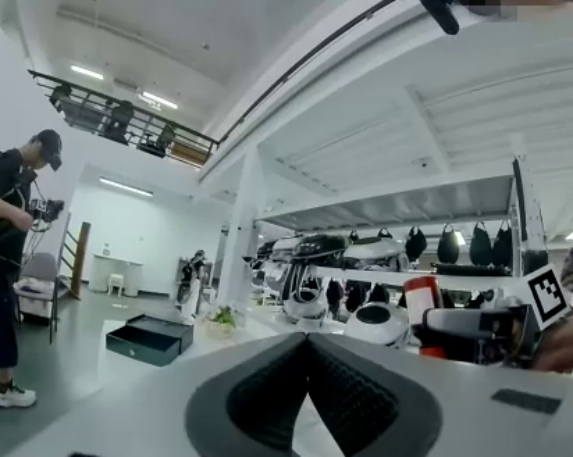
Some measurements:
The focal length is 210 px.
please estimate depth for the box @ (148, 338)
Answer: 0.68 meters or so.
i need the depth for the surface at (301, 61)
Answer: It's roughly 2.25 meters from the lens.
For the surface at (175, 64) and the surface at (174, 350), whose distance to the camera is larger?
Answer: The surface at (175, 64), it's more distant.
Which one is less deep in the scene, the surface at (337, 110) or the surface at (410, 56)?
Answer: Closer: the surface at (410, 56)
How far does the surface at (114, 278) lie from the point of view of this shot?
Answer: Somewhere near 3.74 meters.
